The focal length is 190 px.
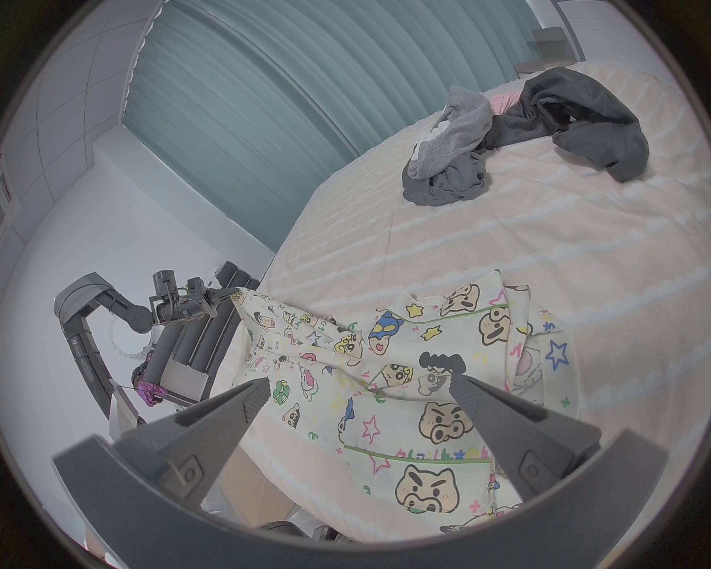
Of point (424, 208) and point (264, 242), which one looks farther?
point (264, 242)

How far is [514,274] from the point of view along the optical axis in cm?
18.0

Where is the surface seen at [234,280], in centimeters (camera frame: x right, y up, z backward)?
(-138.3, 4.0, -197.4)

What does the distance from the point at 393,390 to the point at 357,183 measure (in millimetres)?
789

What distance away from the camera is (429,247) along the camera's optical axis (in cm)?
29.5

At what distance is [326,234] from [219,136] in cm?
170.6

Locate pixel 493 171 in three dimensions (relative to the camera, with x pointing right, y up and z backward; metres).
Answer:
(0.264, 0.215, -0.283)

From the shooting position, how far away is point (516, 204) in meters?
0.218

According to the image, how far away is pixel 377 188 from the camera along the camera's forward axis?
1.907 feet

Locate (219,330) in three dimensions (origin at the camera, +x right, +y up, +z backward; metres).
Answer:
(-1.411, -0.480, -1.717)

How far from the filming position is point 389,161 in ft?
2.242

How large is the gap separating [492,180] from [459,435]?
1.252ft

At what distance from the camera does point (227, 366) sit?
57.9 cm

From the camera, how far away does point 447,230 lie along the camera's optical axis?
28.7 cm

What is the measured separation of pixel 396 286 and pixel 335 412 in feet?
0.658

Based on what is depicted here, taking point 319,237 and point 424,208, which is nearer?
point 424,208

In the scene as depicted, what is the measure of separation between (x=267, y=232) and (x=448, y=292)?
235.9 centimetres

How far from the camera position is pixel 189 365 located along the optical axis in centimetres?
140.8

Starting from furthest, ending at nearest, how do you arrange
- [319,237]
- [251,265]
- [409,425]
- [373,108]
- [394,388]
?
1. [251,265]
2. [373,108]
3. [319,237]
4. [394,388]
5. [409,425]

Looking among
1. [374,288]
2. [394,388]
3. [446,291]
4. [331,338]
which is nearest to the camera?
[394,388]

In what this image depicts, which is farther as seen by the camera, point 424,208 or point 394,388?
point 424,208

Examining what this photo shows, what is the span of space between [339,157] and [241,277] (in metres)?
1.671

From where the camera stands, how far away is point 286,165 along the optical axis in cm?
146.1
